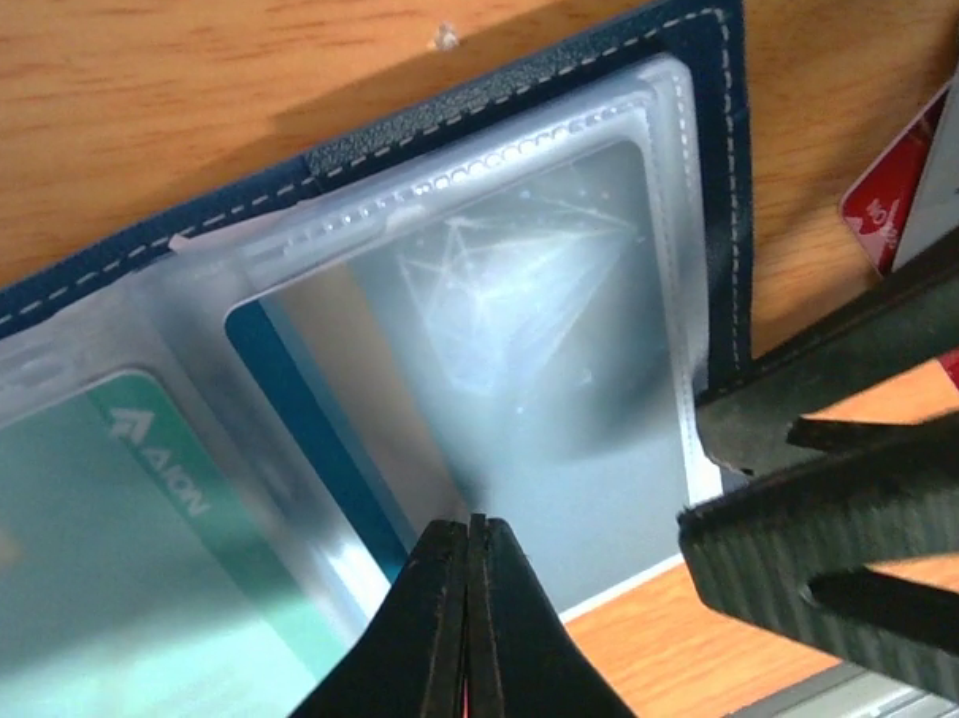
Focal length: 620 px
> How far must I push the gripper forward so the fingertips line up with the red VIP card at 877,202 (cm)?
roughly 3.7 centimetres
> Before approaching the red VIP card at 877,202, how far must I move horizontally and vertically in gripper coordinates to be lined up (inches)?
2.8 inches to the right / 1.8 inches up
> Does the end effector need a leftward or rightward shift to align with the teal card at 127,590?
left
